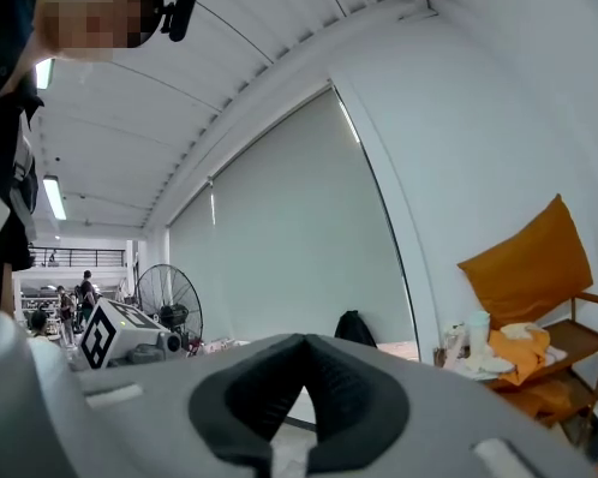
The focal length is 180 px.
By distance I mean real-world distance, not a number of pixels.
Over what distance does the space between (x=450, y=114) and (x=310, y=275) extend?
4.132 ft

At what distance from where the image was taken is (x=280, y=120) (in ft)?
5.141

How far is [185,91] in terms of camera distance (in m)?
1.323

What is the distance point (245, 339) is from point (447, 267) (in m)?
1.718

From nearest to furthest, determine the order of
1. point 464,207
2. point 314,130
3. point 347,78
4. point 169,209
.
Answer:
point 464,207 → point 347,78 → point 314,130 → point 169,209

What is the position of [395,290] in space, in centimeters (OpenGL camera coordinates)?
(53.5, -28.2, -91.0)

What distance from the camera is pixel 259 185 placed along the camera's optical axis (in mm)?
1618

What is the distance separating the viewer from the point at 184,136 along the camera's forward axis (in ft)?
6.048

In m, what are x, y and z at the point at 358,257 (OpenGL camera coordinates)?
(0.355, -0.111, -1.048)

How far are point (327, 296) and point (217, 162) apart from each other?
6.385ft

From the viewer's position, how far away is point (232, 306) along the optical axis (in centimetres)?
172.1

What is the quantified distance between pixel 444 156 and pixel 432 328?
0.796m

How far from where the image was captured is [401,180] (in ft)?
2.605

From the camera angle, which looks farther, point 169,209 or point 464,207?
point 169,209

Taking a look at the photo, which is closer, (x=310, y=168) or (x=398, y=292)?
(x=398, y=292)

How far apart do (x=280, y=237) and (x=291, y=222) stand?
14.8 cm

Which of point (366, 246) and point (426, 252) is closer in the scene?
point (426, 252)

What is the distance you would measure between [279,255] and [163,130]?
77.41 inches

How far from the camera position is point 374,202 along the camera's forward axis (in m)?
1.015

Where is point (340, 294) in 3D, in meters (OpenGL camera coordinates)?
(0.261, -0.353, -1.098)

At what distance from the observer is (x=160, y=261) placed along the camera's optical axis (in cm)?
294.3

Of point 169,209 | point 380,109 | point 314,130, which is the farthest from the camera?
point 169,209

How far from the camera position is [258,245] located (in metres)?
1.553
